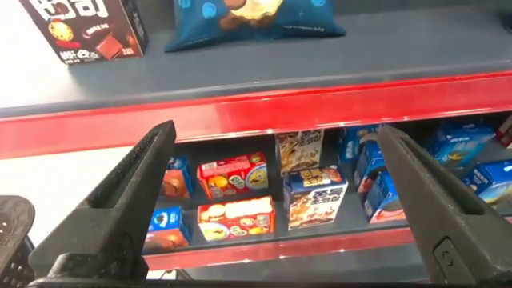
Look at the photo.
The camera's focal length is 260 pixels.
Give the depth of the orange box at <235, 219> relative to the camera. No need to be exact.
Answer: The orange box at <235, 219> sits about 53 centimeters away.
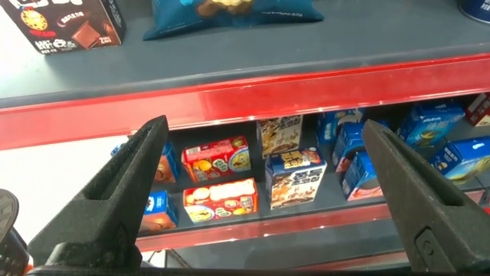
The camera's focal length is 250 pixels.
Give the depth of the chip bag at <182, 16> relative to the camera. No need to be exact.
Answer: The chip bag at <182, 16> sits about 26 centimeters away.
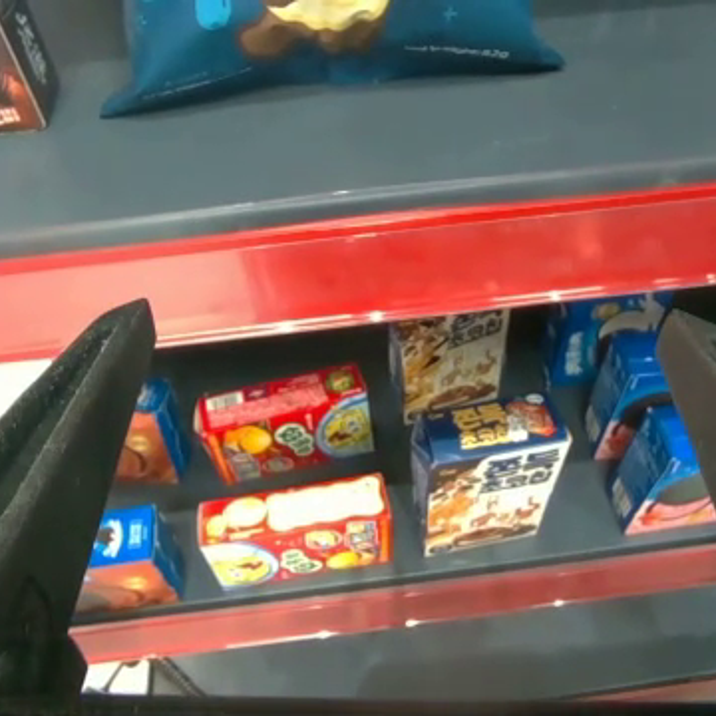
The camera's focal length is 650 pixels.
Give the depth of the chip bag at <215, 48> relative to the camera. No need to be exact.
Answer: The chip bag at <215, 48> sits about 26 centimeters away.
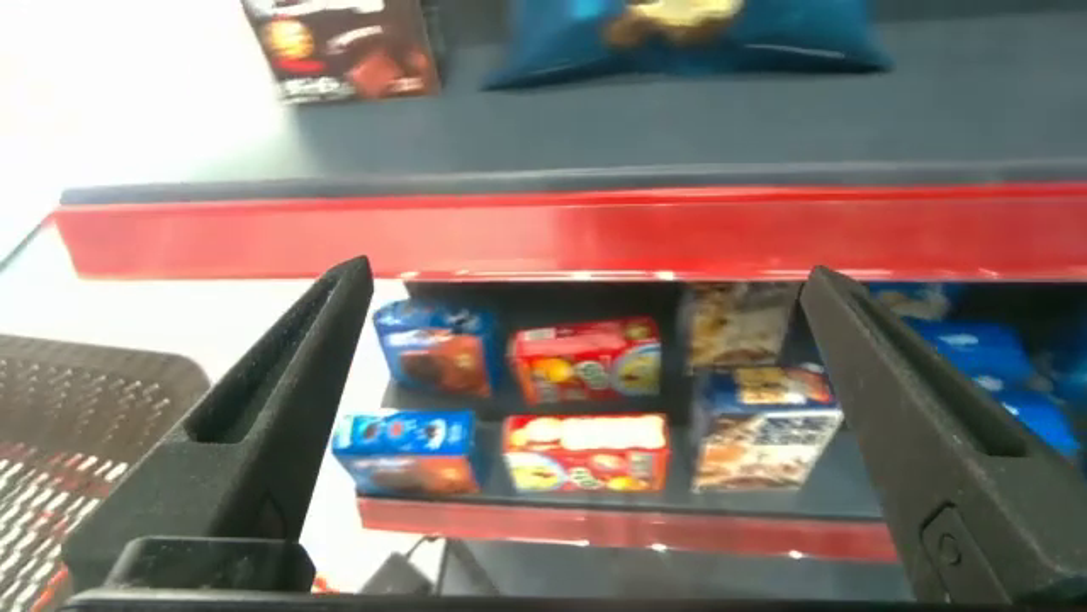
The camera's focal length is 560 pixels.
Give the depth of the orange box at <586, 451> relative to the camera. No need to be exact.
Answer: The orange box at <586, 451> sits about 53 centimeters away.
